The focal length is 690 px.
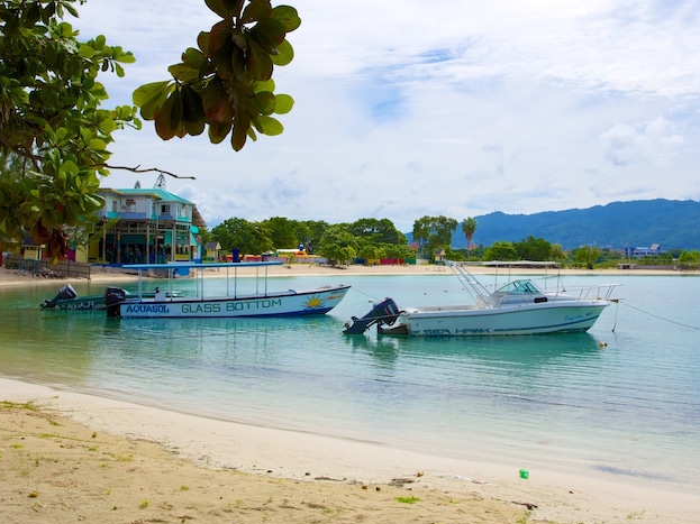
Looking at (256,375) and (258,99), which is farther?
(256,375)

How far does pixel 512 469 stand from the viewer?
818 cm

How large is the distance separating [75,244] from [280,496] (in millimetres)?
42510

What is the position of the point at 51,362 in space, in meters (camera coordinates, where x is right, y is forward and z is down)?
(-7.15, 17.18, 2.44)

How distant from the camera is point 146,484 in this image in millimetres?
5785

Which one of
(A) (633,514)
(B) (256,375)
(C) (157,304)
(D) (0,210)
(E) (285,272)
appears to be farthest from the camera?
(E) (285,272)

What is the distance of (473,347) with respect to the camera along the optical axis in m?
22.4

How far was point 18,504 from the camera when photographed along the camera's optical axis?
4.92 meters

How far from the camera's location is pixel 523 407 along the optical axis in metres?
12.8

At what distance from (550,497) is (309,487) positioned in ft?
7.79

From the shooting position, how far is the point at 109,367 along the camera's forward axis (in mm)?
17091

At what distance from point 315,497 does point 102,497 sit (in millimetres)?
1589

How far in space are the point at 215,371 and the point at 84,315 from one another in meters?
15.3

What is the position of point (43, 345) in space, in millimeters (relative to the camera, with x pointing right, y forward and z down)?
(-8821, 20679, 2409)

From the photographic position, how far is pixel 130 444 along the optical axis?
26.2ft

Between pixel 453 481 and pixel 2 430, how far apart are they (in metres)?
4.81

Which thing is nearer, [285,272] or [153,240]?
[153,240]

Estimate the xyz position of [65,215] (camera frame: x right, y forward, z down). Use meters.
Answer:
(-1.71, 4.33, -0.28)

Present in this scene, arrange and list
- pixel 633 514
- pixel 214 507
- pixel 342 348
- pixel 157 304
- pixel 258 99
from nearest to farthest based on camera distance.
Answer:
pixel 258 99 < pixel 214 507 < pixel 633 514 < pixel 342 348 < pixel 157 304

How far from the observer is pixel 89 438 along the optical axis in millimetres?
8063

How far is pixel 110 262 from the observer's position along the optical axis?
5738 centimetres

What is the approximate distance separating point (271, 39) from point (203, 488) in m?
4.39

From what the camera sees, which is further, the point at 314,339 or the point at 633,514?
the point at 314,339
